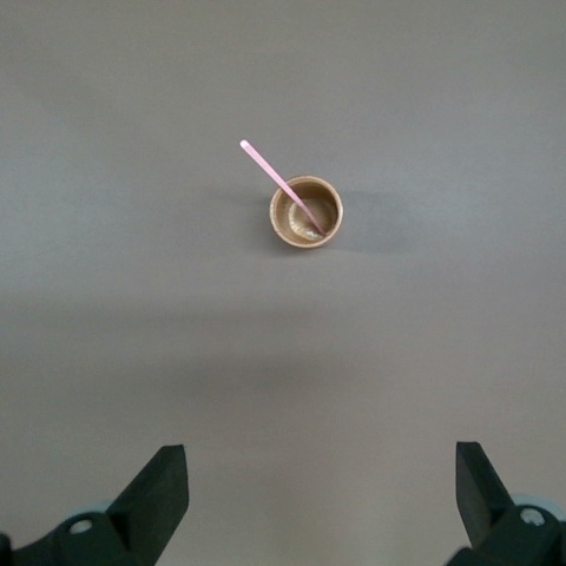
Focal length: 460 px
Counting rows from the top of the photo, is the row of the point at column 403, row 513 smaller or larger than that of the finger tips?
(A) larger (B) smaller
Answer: (A) larger
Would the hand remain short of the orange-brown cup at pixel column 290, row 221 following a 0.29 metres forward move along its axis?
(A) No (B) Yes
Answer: (B) Yes
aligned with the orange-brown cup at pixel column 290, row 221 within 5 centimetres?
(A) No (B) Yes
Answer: (A) No
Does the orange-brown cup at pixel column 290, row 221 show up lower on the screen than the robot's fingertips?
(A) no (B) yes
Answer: (A) no
